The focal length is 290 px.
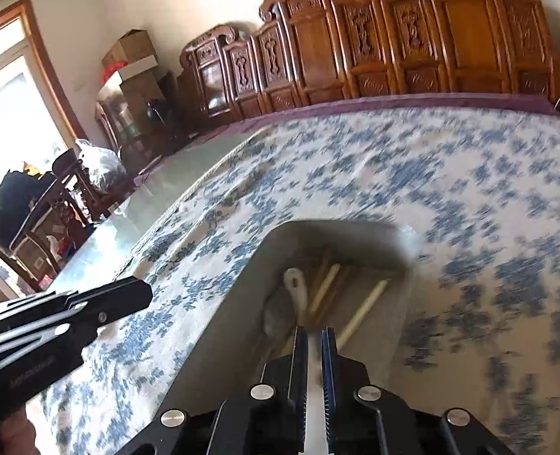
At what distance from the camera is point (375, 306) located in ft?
0.667

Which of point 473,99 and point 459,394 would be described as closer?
point 459,394

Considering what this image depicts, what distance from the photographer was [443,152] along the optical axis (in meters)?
0.350

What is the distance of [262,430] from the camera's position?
0.062m

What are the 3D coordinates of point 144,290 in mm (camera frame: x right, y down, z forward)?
(-85, 36, 161)

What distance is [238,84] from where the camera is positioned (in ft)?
4.950

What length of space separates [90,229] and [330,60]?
52.82 inches

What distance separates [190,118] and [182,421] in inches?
81.07

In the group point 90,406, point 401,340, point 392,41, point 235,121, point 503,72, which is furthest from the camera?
point 235,121

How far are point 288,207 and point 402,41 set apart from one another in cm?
106.7

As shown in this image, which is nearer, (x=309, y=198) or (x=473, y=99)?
(x=309, y=198)

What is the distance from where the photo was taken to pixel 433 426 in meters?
0.056

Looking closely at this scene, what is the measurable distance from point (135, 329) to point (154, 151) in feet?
5.405

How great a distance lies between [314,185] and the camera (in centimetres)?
39.3

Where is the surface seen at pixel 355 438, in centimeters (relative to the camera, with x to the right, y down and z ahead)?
(1.8, 5.4, 5.7)

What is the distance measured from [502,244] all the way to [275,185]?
0.322m

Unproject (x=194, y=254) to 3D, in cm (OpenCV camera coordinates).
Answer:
(-11.5, 3.4, 37.1)

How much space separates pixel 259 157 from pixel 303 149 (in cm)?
10.2

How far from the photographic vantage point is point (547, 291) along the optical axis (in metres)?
0.145

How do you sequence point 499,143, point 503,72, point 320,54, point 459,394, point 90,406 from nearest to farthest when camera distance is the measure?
1. point 459,394
2. point 90,406
3. point 499,143
4. point 503,72
5. point 320,54

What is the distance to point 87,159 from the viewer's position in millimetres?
1630

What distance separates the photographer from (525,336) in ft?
0.429
